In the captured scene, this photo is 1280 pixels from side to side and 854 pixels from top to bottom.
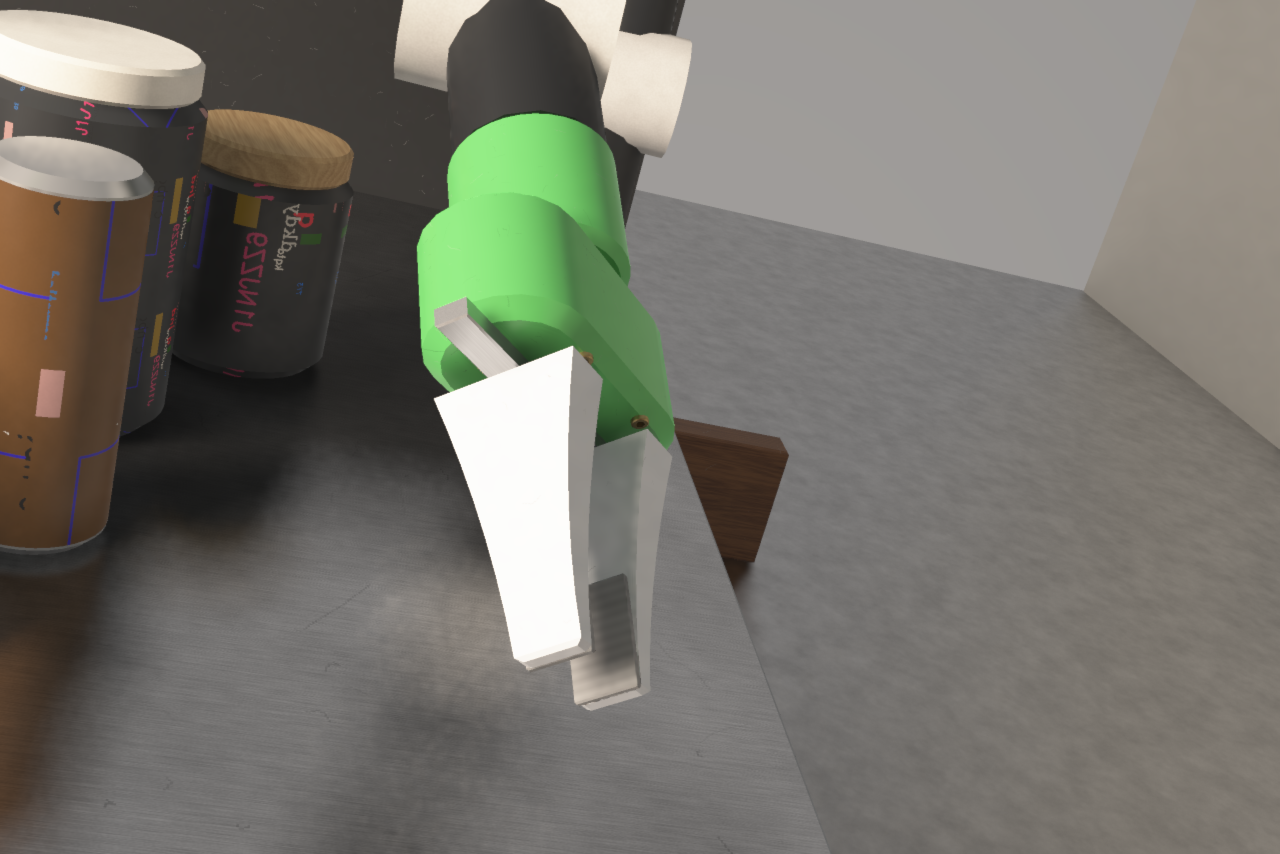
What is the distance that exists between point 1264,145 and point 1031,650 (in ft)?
8.564

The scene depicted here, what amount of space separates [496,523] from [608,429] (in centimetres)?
6.2

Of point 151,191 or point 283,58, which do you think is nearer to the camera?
point 151,191

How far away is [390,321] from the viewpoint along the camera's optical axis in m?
0.810

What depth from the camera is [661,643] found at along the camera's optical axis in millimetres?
565

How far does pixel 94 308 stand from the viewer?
478mm

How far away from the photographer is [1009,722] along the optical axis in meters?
2.357

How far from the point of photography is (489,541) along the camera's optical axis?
13.93 inches

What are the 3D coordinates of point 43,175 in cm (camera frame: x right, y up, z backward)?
(-18.3, 7.7, -45.7)

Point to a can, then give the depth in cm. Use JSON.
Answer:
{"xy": [65, 333], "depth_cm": 47.6}

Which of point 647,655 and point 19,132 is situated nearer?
point 647,655

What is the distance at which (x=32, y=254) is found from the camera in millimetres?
463

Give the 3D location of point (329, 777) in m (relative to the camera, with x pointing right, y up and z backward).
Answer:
(-0.092, -0.104, -0.441)

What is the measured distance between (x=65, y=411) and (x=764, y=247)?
4421mm

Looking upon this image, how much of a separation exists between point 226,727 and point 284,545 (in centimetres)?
11.9

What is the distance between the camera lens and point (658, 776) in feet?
1.591

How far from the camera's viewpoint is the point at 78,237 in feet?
1.524

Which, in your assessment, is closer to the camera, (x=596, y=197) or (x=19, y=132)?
(x=596, y=197)
